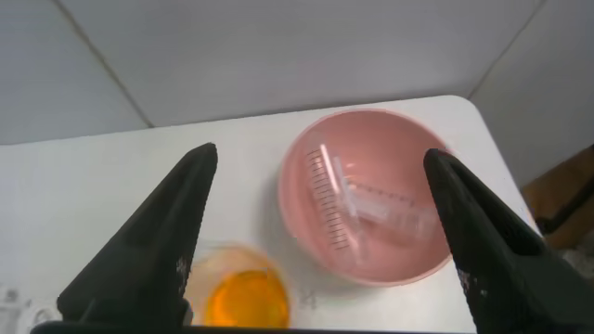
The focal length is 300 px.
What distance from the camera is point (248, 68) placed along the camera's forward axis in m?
0.292

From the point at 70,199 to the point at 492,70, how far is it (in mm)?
490

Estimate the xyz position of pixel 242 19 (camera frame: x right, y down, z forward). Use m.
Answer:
(-0.042, -0.123, 0.244)

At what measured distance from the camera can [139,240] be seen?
0.253 feet

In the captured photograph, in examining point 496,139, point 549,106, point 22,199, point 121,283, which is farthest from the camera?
point 496,139

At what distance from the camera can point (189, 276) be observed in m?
0.275

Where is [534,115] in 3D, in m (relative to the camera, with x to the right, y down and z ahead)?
(0.376, -0.086, 0.469)

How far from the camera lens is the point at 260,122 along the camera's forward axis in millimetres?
351

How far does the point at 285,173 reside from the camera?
245 mm

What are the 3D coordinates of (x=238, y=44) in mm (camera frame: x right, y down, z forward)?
(-49, -112, 266)

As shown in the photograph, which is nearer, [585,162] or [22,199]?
[22,199]

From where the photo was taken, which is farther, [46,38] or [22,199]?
[22,199]

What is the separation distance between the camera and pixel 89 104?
30.2 centimetres

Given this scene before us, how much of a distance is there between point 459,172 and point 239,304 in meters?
0.223

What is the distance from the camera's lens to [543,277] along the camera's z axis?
0.069 m

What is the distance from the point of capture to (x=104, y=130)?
0.339 metres

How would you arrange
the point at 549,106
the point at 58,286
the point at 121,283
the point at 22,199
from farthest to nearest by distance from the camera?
the point at 549,106 → the point at 22,199 → the point at 58,286 → the point at 121,283

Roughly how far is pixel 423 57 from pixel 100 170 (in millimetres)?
366

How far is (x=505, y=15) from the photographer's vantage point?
28.2 cm

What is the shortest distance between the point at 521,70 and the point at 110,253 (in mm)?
452

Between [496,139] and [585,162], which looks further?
[585,162]

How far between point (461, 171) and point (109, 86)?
30.8 centimetres

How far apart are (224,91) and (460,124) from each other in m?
0.271
